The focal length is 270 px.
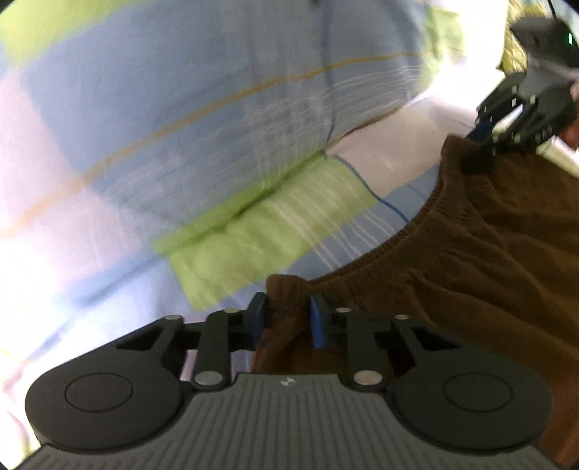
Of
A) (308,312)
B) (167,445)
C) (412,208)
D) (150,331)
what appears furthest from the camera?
(412,208)

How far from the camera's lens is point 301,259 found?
175 mm

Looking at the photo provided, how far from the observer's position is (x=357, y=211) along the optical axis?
198 mm

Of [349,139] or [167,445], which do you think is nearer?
[167,445]

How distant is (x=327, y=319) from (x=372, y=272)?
0.064 metres

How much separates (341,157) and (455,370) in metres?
0.216

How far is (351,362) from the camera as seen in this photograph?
0.210 ft

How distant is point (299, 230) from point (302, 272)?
3.5 centimetres

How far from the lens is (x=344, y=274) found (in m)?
0.153

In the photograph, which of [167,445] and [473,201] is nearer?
[167,445]

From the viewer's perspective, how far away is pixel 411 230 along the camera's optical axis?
17.0 centimetres

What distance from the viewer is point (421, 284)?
5.78 inches

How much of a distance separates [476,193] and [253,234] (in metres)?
0.188

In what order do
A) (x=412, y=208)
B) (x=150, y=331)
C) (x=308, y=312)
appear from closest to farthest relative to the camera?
1. (x=150, y=331)
2. (x=308, y=312)
3. (x=412, y=208)

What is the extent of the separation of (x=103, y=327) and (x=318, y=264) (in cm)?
17.0

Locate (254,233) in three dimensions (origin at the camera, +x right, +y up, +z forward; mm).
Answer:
(-27, 1, 194)

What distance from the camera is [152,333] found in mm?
79

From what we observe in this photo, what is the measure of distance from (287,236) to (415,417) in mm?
154

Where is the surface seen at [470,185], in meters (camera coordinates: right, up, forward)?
(0.156, 0.043, 0.191)

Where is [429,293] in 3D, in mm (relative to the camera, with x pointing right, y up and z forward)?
(82, -35, 142)

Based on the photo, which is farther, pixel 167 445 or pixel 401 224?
pixel 401 224

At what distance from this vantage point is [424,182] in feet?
0.673

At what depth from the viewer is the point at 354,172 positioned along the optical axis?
226mm
